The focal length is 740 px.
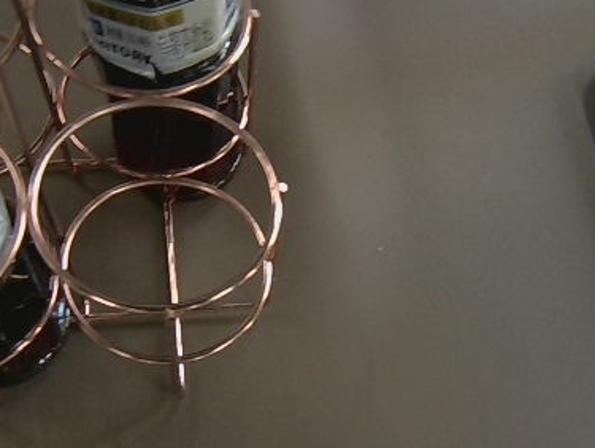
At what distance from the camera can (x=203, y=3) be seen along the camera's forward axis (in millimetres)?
279

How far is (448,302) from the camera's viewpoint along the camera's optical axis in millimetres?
386

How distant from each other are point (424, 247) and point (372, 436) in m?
0.109

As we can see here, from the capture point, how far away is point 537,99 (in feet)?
1.502

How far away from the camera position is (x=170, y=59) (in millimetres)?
292

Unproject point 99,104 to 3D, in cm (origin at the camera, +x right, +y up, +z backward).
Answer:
(-10.9, 6.5, -41.7)

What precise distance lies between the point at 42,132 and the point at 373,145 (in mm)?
181

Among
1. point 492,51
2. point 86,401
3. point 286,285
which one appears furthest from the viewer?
point 492,51

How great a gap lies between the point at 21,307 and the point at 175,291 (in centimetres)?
9.5

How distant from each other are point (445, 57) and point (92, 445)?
12.01 inches

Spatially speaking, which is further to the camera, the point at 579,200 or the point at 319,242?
the point at 579,200

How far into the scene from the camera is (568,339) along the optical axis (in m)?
0.384

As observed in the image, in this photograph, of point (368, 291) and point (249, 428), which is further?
point (368, 291)

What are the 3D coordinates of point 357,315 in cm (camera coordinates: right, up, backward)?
(3.1, -4.7, -37.7)

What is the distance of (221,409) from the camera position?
0.347 meters

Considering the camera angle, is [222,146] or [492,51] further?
[492,51]

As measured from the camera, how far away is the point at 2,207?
251mm

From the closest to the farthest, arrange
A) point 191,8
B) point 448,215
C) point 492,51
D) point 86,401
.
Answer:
1. point 191,8
2. point 86,401
3. point 448,215
4. point 492,51

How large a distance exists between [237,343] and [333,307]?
0.053 metres

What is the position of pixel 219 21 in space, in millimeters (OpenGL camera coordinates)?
(-30, 77, -291)

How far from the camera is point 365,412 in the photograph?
354mm

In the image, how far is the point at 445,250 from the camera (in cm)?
40.1

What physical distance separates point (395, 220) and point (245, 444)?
0.147 metres
